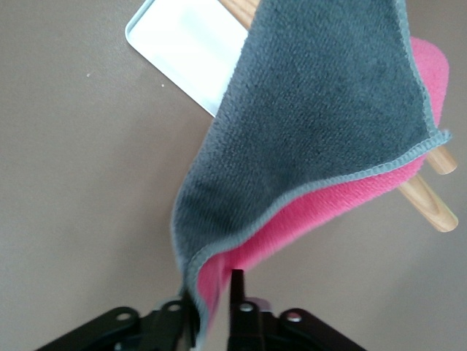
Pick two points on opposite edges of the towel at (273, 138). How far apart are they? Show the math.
True span: about 15.0 cm
Opposite edges: (171, 220), (408, 31)
Span in the image = sqrt((408 - 171)^2 + (220 - 31)^2) = 303 px
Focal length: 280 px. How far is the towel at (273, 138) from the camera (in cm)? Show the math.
Distance = focal length * true span / span in the image = 280 * 15.0 / 303 = 13.9 cm
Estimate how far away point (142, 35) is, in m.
0.217
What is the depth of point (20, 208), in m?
0.228
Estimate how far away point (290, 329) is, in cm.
10.3
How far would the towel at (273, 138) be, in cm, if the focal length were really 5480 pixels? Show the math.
Distance = focal length * true span / span in the image = 5480 * 15.0 / 303 = 271.3 cm
